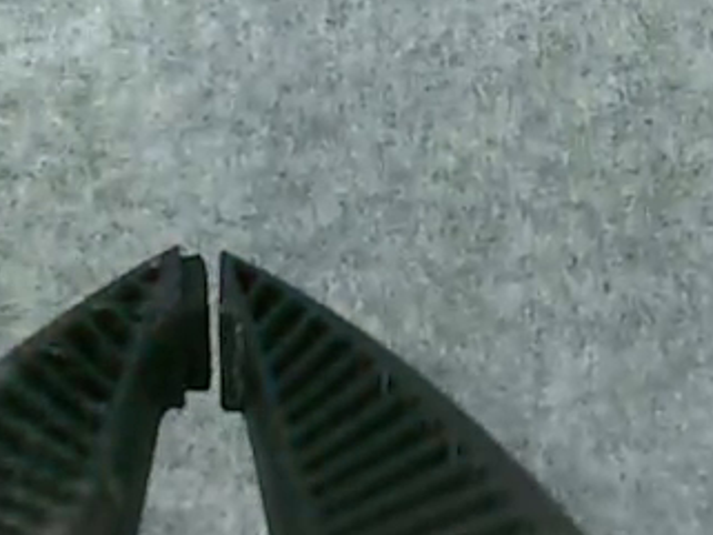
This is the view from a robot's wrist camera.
camera depth of point column 432, row 212: 17 centimetres
distance from camera to point column 618, row 322: 17 centimetres
point column 429, row 163 depth estimate: 17 centimetres
point column 269, row 278 vs point column 163, row 496 nearer camera: point column 269, row 278
